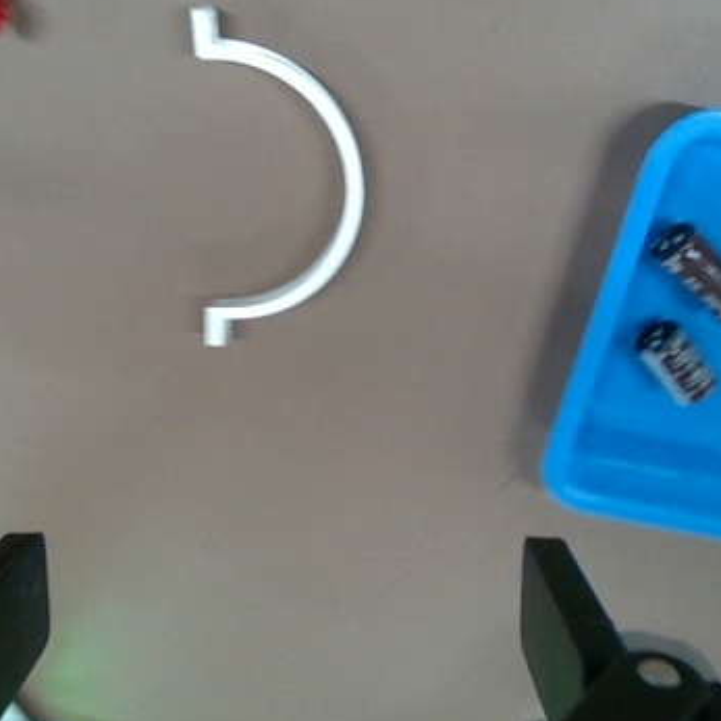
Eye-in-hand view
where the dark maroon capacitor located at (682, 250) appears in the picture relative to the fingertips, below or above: Above.
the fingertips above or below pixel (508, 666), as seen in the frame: Above.
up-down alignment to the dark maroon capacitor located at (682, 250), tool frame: Up: 0.05 meters.
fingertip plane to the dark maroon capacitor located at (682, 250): 0.30 meters.
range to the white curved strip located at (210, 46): 0.43 meters.
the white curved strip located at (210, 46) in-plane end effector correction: Left: 0.06 meters and up: 0.16 meters.
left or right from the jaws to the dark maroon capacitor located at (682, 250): Right.
